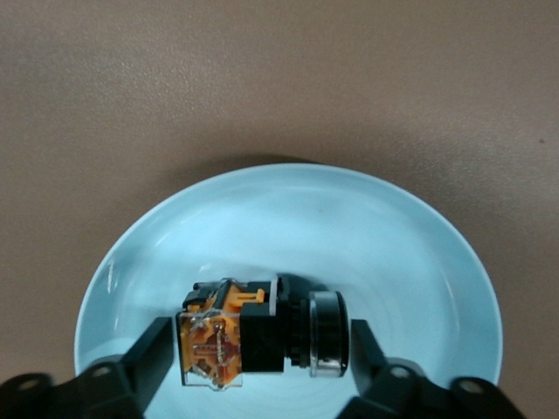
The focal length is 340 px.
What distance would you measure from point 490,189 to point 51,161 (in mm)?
192

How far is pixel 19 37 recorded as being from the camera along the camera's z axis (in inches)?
5.09

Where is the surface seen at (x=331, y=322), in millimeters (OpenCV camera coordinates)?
(20, 43, 134)

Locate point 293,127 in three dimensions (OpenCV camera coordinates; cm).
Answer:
(0.5, -3.6, 14.2)

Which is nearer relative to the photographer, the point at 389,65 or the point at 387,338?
the point at 389,65

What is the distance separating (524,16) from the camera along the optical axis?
0.441 ft

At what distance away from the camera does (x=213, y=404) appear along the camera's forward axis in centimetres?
16.9

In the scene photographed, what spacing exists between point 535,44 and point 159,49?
15.2 centimetres

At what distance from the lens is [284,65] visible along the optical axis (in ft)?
0.445

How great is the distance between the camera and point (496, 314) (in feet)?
0.471

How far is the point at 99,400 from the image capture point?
0.291ft

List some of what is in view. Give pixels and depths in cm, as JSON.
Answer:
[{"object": "orange switch", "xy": [253, 337], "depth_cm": 13.0}, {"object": "light blue plate", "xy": [305, 219], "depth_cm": 14.5}]

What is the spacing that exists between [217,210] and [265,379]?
3.50 inches

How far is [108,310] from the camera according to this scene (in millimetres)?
146

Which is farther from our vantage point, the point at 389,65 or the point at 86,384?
the point at 389,65

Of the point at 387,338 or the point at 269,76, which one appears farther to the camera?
the point at 387,338

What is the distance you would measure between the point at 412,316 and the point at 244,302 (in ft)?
0.263

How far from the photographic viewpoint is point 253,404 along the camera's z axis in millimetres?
170
